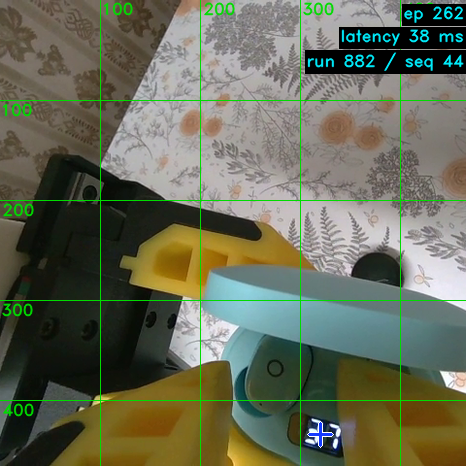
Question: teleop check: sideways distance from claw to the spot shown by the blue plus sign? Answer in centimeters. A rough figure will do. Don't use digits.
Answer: One centimetre right.

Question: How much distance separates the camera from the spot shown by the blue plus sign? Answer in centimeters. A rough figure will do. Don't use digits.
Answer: Nine centimetres.

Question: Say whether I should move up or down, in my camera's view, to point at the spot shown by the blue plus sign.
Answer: Down.

